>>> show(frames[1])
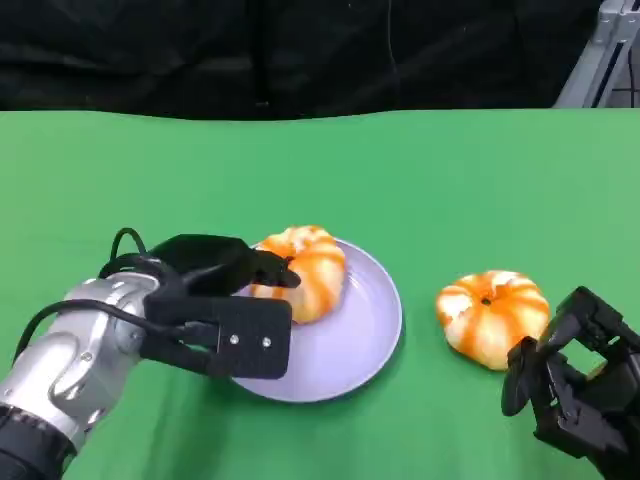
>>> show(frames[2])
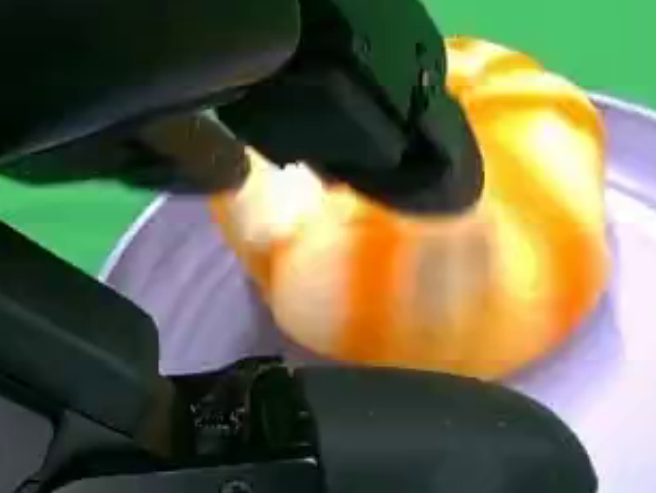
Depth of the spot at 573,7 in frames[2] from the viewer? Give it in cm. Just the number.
33.5
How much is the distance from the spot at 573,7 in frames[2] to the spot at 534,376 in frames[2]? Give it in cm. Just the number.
17.9
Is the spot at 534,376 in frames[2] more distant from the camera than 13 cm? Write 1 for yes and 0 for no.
1
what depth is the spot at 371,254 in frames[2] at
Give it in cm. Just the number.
18.2
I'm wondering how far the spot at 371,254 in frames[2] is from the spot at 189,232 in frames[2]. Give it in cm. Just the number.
7.0
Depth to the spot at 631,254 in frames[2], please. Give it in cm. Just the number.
23.7
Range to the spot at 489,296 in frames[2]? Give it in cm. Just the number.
19.1
